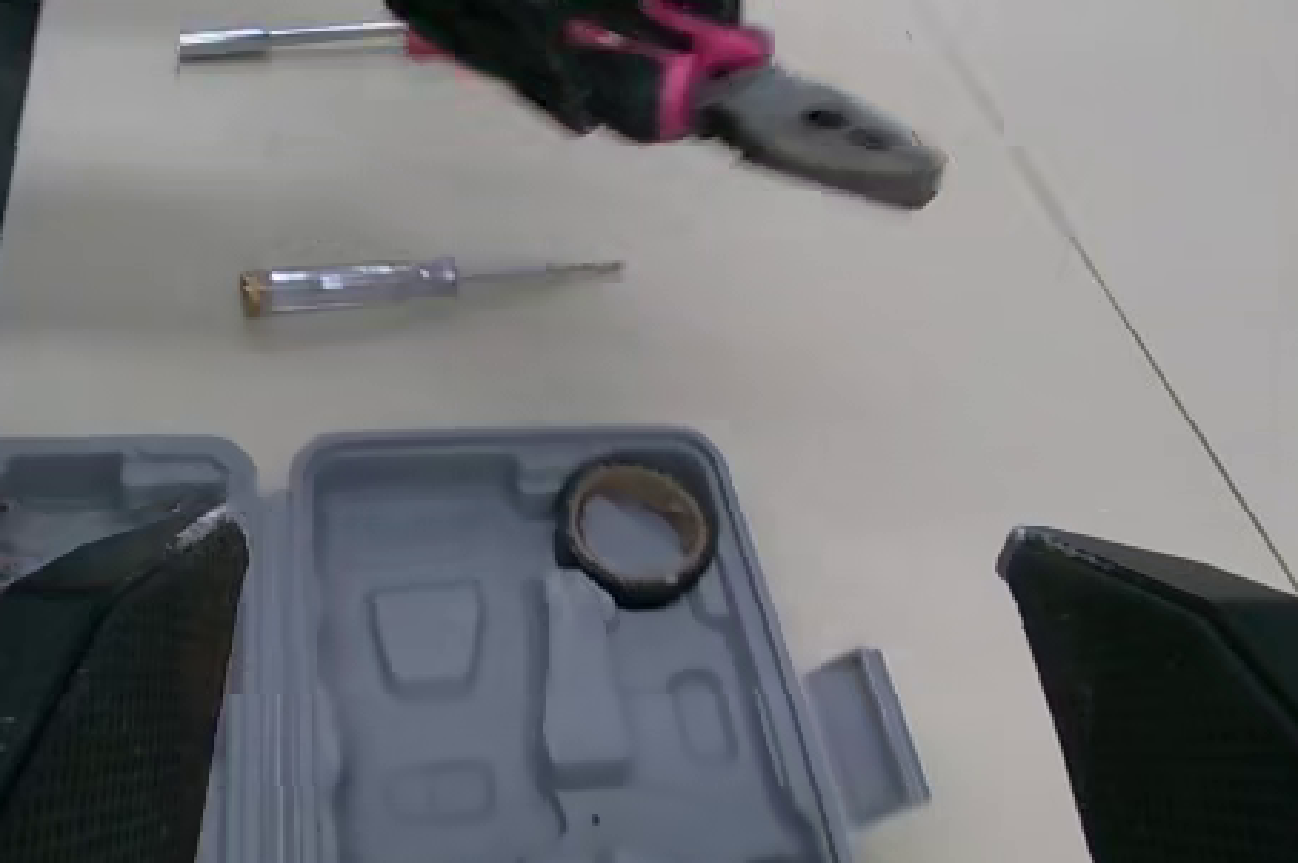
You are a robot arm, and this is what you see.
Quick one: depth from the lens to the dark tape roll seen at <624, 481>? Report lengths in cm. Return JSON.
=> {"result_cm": 30.9}
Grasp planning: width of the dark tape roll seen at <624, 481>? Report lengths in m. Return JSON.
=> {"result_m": 0.043}
